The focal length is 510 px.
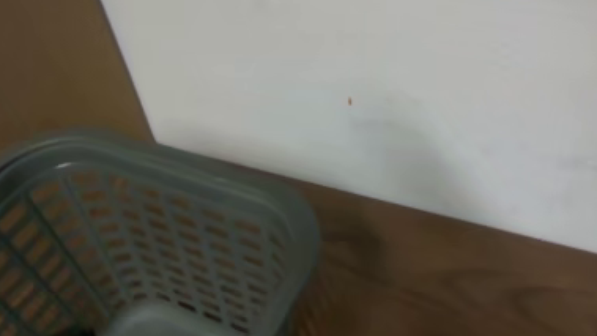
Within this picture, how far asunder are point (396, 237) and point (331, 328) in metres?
0.163

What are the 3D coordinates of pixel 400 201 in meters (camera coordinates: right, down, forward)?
(0.152, 0.049, 0.744)

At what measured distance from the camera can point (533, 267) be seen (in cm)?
65.0

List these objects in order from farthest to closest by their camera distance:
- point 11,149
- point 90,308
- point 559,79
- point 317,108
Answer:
point 317,108 > point 90,308 > point 559,79 > point 11,149

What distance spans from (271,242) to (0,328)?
0.890 ft

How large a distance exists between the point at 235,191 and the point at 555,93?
0.355 metres

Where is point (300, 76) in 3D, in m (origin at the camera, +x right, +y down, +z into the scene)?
(0.004, -0.117, 0.658)

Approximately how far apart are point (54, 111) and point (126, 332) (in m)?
0.288

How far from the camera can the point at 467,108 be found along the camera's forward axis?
0.585 m

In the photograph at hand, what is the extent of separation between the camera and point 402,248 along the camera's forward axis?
2.276ft

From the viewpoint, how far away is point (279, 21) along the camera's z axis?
612 mm

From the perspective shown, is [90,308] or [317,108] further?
[317,108]

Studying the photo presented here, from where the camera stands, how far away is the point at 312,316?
63.6cm

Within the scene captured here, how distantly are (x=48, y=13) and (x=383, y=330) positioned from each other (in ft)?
1.806

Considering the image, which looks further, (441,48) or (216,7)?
(216,7)

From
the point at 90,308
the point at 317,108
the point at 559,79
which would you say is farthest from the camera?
the point at 317,108

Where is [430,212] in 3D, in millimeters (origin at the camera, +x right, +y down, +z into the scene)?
(194, 64, 734)

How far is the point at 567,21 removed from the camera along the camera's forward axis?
47.0 cm

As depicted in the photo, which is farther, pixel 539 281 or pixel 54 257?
pixel 539 281

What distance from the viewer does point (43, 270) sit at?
514mm

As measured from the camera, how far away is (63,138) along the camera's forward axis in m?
0.482

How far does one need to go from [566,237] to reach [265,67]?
0.460 metres

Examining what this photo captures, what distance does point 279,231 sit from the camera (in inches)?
15.69
